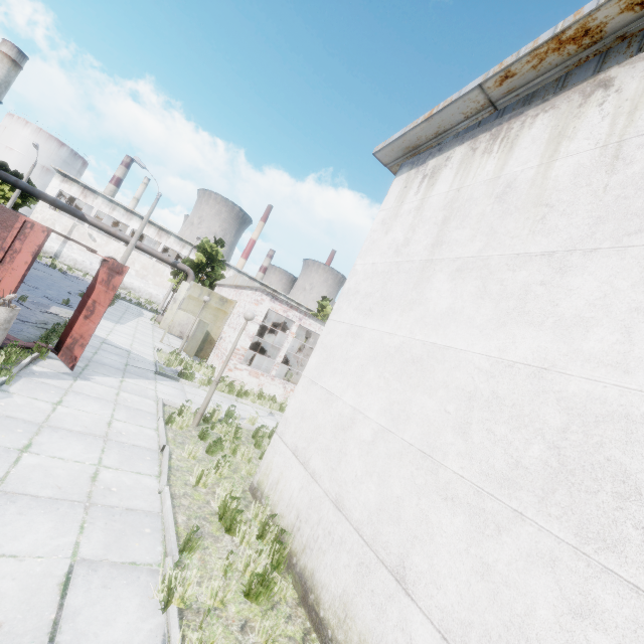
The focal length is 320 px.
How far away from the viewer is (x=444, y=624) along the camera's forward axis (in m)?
2.96

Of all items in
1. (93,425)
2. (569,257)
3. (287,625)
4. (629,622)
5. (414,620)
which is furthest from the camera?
(93,425)

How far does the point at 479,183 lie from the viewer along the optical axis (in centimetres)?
512

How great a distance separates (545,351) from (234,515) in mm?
4886

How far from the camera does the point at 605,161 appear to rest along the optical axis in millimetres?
3637

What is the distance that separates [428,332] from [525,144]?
3102 mm

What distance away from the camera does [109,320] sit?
17.9 metres

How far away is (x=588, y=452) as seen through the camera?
2.68 meters

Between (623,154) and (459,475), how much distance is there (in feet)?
12.8

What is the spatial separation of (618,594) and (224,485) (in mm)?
5956

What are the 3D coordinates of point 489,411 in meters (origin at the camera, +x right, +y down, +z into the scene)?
(1.80, 0.96, 3.47)

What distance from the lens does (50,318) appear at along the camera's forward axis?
12688mm

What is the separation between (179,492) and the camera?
5.52 metres

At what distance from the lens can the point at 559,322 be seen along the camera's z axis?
10.8 ft

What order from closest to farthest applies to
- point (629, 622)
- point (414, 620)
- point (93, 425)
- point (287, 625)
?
point (629, 622) < point (414, 620) < point (287, 625) < point (93, 425)

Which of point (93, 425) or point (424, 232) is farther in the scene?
point (93, 425)

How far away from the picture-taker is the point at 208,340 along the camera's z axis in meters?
18.9

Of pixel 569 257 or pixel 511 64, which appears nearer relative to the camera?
pixel 569 257

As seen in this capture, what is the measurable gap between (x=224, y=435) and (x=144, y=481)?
2650mm

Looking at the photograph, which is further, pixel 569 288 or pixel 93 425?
pixel 93 425

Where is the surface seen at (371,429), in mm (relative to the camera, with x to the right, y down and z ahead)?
(726, 1563, 4695)

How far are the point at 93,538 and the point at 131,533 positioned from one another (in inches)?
17.8

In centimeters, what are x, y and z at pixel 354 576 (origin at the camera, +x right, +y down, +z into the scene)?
(40, 307, 390)
